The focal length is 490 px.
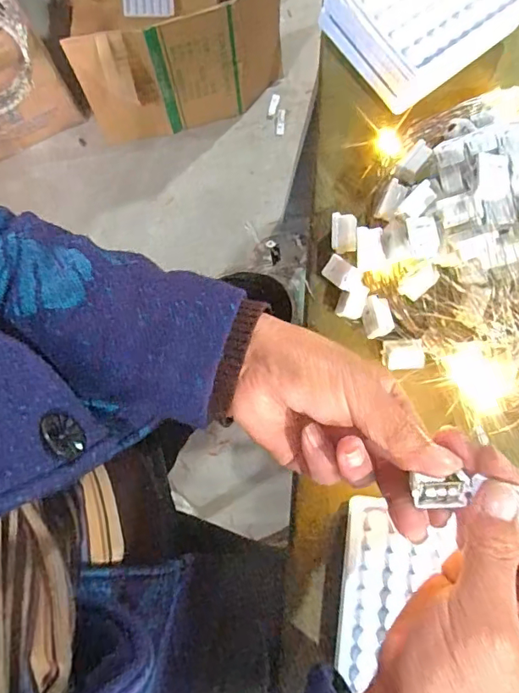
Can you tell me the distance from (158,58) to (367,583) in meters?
0.902

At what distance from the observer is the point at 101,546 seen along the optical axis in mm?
343

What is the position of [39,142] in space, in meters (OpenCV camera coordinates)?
(-0.475, -0.441, 1.036)

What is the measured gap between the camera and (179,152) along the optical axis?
1.068 m

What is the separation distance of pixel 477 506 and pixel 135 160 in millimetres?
1049

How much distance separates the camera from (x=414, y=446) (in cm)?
23.8

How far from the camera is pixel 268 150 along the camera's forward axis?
1.080 m

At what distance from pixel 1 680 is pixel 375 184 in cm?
34.8

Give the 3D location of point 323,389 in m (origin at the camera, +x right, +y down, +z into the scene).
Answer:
(0.032, 0.020, 0.246)

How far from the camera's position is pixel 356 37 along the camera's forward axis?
0.336 m

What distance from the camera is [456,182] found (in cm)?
31.3

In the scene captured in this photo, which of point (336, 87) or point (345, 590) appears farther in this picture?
point (336, 87)

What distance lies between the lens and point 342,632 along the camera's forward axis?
325 millimetres

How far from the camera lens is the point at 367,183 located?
1.148 ft

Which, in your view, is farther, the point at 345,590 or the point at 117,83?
the point at 117,83

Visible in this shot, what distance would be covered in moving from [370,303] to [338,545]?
15.9cm

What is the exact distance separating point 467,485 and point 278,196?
897 millimetres

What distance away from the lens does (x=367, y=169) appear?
0.352m

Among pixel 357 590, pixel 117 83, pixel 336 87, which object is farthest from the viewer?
pixel 117 83

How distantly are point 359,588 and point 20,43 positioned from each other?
34.84 inches

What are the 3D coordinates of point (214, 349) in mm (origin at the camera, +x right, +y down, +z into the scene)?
(-23, 1, 258)

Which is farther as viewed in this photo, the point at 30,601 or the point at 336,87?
the point at 336,87

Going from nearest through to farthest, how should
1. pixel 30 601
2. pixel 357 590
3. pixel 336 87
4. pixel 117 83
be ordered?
pixel 30 601 < pixel 357 590 < pixel 336 87 < pixel 117 83
